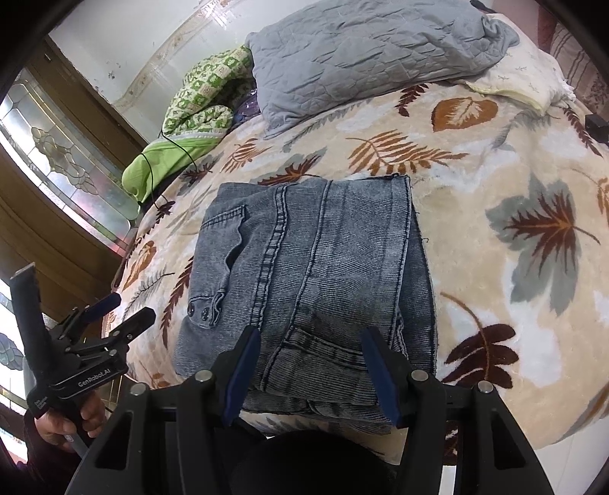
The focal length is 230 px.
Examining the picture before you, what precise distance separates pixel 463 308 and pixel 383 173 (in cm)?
17.0

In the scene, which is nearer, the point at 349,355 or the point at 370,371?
the point at 370,371

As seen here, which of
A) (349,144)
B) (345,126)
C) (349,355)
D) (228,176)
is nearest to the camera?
(349,355)

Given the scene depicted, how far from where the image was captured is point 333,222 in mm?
172

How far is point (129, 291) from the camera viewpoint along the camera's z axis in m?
0.431

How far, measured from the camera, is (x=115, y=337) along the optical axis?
135mm

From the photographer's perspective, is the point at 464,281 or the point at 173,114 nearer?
the point at 464,281

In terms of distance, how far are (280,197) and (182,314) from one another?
21.4 centimetres

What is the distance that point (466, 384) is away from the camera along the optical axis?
11.9 cm

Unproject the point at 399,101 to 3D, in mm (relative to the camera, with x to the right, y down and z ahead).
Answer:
(171, -314, 332)

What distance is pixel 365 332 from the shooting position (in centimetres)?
10.6

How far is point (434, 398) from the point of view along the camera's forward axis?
0.059 m

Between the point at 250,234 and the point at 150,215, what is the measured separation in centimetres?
55.6

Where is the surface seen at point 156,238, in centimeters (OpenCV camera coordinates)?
(-38.0, -7.6, 49.4)

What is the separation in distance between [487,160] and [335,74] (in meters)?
0.347

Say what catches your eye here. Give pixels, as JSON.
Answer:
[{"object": "glass door", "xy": [57, 152]}]

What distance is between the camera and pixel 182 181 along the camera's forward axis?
1.887 feet

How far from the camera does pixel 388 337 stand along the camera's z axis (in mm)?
130
